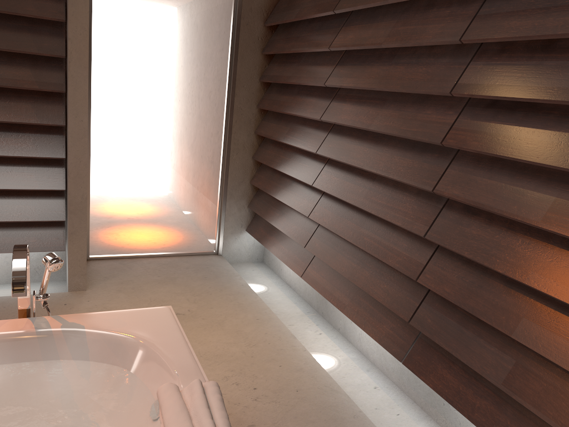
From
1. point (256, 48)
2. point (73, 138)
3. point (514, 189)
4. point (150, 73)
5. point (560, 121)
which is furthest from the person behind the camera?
point (256, 48)

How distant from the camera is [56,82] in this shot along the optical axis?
277cm

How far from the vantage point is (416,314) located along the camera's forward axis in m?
2.07

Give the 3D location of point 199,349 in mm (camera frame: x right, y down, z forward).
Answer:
(-420, 673, 2440)

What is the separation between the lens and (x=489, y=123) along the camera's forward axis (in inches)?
69.3

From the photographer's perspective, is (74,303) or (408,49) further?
(74,303)

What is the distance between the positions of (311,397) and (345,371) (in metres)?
0.42

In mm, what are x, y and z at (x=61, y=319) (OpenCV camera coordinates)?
(-706, 338, 1563)

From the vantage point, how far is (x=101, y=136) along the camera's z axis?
10.7 feet

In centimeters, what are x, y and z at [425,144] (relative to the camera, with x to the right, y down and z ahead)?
(60, -29, 211)

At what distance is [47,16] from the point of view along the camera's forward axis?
2.65 meters

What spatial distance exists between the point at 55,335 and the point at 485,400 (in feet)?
4.85

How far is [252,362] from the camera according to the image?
2.38 meters

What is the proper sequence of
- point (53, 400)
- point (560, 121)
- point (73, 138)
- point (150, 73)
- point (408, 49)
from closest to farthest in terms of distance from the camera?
1. point (53, 400)
2. point (560, 121)
3. point (408, 49)
4. point (73, 138)
5. point (150, 73)

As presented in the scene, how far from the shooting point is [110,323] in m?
1.57

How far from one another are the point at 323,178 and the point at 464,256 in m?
1.14

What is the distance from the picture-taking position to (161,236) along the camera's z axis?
11.8 ft

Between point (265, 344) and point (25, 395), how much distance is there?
138 cm

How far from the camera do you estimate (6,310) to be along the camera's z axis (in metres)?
2.61

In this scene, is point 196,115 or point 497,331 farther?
point 196,115

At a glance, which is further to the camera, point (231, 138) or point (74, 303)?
point (231, 138)

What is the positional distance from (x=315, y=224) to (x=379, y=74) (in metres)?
1.00

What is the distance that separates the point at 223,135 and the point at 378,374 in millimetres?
1993
